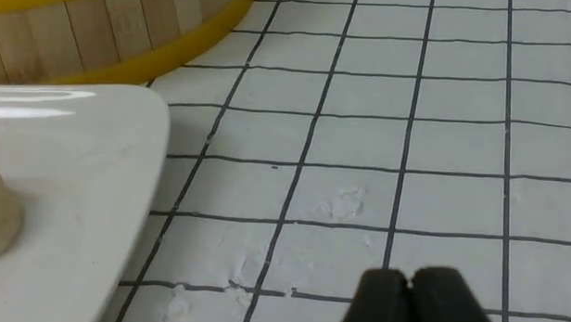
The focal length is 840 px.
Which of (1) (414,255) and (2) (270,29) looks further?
(2) (270,29)

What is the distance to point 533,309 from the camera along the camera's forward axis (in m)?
0.320

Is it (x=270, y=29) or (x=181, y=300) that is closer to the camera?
(x=181, y=300)

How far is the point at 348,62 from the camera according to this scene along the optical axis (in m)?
0.465

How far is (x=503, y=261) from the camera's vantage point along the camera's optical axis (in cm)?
34.0

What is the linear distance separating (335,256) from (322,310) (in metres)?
0.029

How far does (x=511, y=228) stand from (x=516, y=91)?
0.347 ft

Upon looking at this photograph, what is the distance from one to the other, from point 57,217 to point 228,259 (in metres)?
0.078

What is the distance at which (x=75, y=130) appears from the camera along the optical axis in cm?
41.1

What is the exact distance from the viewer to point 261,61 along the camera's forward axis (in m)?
0.472

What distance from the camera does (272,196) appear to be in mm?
383

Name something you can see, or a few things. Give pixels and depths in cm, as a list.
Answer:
- basket (51, 19): 42.0 cm
- plate (77, 181): 39.0 cm

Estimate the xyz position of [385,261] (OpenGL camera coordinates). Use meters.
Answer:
(0.041, -0.041, -0.346)

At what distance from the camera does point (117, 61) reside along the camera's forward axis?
0.447m

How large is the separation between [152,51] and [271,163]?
0.339 feet

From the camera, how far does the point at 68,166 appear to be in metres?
0.398

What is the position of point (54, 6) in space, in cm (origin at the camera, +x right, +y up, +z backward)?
(-11.1, 7.5, -41.6)
